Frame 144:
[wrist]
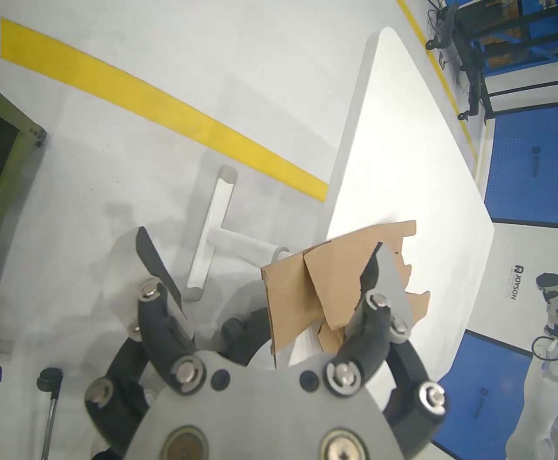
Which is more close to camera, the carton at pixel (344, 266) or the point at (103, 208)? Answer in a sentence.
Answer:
Looking at the carton at pixel (344, 266) and the point at (103, 208), what sits nearer the lens is the carton at pixel (344, 266).
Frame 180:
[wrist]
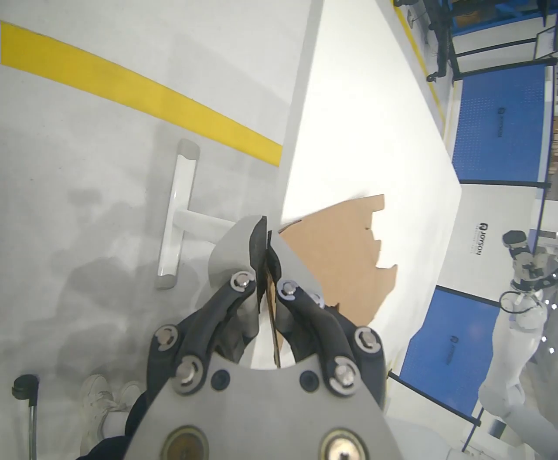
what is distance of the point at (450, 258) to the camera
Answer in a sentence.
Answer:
The depth of the point at (450, 258) is 269.1 cm.
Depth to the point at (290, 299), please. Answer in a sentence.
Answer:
From where the picture was taken, the point at (290, 299) is about 8.3 cm away.
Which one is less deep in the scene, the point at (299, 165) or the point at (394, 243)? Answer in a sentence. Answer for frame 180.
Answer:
Between the point at (299, 165) and the point at (394, 243), the one that comes first in depth is the point at (299, 165).
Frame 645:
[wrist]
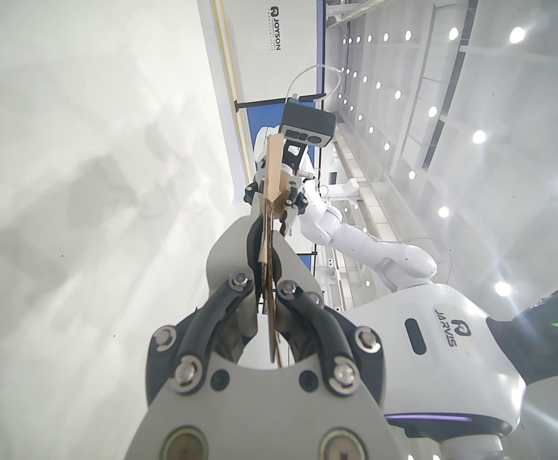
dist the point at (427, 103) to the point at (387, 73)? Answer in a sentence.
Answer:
The real-world distance between the point at (427, 103) and the point at (387, 73) is approximately 164.2 cm.
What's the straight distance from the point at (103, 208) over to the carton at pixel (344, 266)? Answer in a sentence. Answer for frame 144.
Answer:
The estimated distance from the carton at pixel (344, 266) to the point at (103, 208) is 66.6 cm.
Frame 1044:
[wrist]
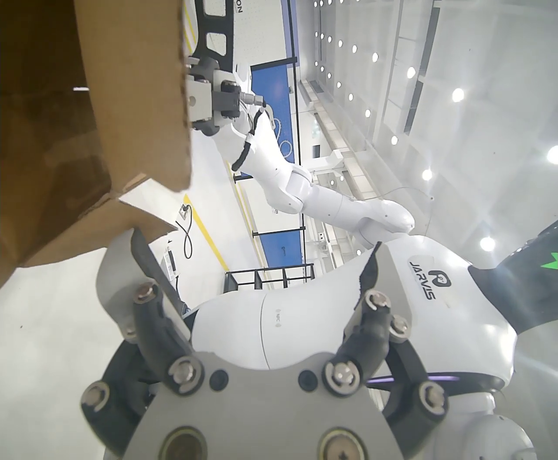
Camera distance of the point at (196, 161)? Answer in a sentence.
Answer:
From where the picture was taken, the point at (196, 161) is about 219.1 cm away.
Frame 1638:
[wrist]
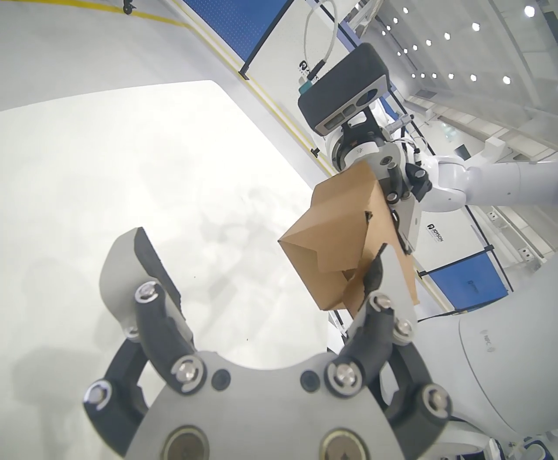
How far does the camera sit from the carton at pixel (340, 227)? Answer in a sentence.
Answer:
The camera sees the carton at pixel (340, 227) at a depth of 14.8 cm.
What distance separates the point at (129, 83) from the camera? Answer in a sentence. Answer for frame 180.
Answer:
The z-distance from the camera to the point at (129, 83) is 55.4 cm.
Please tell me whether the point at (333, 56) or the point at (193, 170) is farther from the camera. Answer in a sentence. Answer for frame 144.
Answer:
Checking the point at (333, 56) against the point at (193, 170), the farther from the camera turns out to be the point at (333, 56).
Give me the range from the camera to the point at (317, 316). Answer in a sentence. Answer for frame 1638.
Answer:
Judging by eye, the point at (317, 316) is 43.2 cm from the camera.
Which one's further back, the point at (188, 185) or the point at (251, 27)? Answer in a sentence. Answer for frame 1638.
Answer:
Of the point at (188, 185) and the point at (251, 27), the more remote from the camera is the point at (251, 27).
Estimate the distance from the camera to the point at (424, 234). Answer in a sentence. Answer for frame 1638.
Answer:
The range from the camera to the point at (424, 234) is 331.5 cm.
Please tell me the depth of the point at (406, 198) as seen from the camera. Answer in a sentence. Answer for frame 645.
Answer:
Along the camera's viewing axis, the point at (406, 198) is 520.1 cm out.
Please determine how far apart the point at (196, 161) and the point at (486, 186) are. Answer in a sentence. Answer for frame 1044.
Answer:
The distance from the point at (196, 161) to the point at (486, 186) is 459.2 cm.
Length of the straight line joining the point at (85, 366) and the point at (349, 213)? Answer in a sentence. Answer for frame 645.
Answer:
Measured point to point, the point at (85, 366) and the point at (349, 213) are 681.5 cm apart.
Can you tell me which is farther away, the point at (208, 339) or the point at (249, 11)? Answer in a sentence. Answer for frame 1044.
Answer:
Depth comparison of the point at (208, 339) and the point at (249, 11): the farther is the point at (249, 11).
